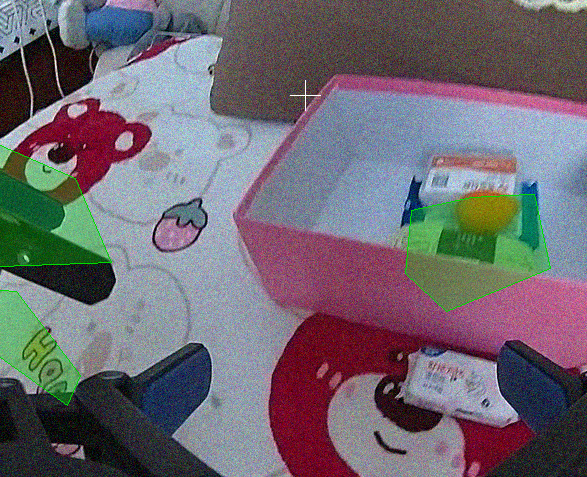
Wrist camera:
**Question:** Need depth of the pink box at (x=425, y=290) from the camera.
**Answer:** 32.2 cm

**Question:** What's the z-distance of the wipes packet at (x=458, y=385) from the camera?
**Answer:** 32.0 cm

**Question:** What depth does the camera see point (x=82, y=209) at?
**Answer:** 56.0 cm

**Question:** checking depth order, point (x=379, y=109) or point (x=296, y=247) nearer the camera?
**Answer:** point (x=296, y=247)

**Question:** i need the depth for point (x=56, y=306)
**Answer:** 46.0 cm

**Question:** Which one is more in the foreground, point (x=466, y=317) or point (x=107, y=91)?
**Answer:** point (x=466, y=317)

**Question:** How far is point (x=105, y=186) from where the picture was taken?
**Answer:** 58.1 cm

